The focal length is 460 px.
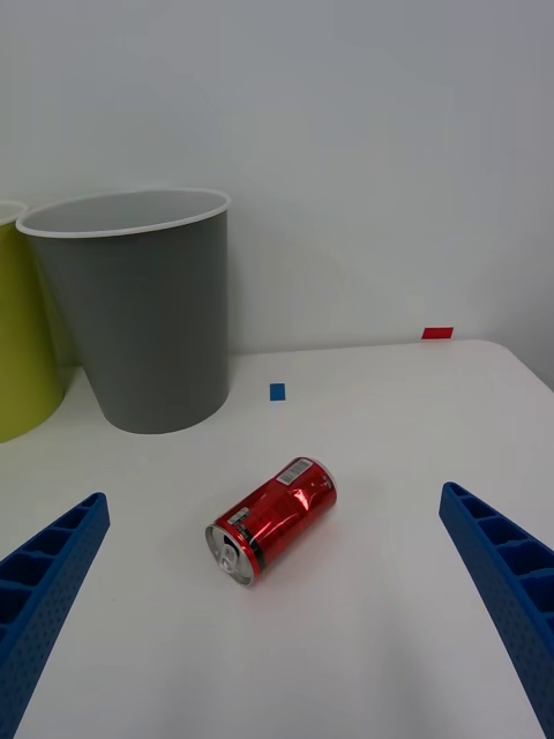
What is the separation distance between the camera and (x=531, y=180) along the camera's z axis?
0.552 meters

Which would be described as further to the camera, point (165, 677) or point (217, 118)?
point (217, 118)

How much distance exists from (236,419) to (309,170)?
0.306 meters

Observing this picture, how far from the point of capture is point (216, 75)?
1.578ft

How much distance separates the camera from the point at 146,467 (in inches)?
18.14

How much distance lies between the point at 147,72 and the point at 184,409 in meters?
0.362

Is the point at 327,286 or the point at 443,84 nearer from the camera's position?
the point at 443,84

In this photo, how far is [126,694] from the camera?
283 mm

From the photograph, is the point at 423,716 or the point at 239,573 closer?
the point at 423,716

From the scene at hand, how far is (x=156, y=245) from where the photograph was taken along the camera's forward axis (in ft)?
1.262

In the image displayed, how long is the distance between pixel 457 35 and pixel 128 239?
410 mm

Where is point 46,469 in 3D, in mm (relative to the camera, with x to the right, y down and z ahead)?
(-231, 99, 462)

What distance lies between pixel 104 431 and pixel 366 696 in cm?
36.8

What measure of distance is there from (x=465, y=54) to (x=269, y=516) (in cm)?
51.5

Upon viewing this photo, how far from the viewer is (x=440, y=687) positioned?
10.97 inches

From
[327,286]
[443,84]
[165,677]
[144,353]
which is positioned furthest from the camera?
[327,286]

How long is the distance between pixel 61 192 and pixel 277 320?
0.311 meters

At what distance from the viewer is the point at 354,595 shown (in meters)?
0.334

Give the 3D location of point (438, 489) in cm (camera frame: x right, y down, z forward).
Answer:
(15.3, 10.7, 41.8)

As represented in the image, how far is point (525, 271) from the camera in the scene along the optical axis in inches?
24.19

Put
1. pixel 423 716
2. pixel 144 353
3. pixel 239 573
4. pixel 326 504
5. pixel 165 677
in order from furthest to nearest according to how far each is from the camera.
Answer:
1. pixel 144 353
2. pixel 326 504
3. pixel 239 573
4. pixel 165 677
5. pixel 423 716

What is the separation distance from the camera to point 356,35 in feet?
1.533

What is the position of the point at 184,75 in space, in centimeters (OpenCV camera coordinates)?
(-9.4, -31.7, 47.9)
